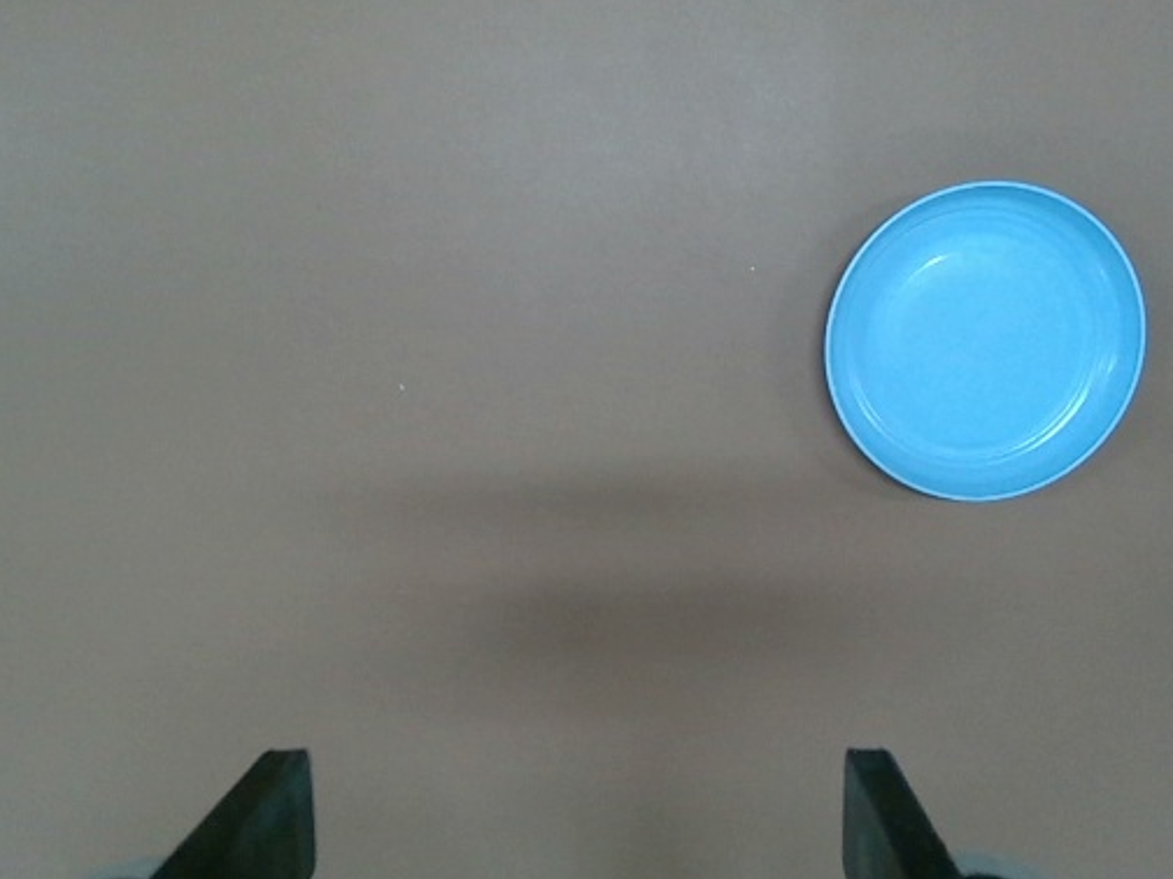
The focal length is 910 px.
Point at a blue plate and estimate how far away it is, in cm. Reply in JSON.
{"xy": [985, 324], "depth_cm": 56.9}
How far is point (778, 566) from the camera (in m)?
0.603
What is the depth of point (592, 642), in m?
0.614
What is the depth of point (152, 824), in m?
0.642
